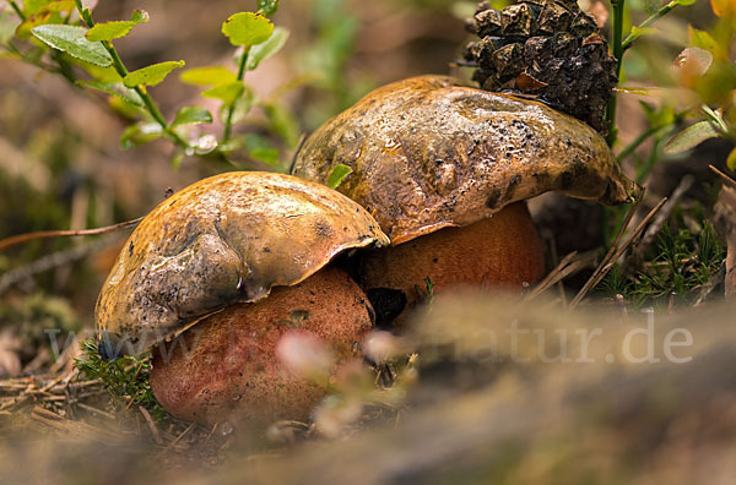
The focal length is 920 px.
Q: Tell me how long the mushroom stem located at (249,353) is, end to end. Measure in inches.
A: Maybe 2.4 inches.
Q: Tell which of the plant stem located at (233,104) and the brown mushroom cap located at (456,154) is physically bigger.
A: The brown mushroom cap is bigger in reality.
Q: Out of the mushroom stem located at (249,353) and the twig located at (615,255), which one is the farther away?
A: The more distant is the twig.
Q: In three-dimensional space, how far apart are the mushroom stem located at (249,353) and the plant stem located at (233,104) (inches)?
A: It comes to 4.1 inches.
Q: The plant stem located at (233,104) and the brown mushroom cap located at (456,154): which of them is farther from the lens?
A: Looks like the plant stem.
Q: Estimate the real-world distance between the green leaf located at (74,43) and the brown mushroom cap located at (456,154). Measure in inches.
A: That's roughly 4.6 inches.
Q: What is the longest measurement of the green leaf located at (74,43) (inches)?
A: I'd say 1.0 inches.
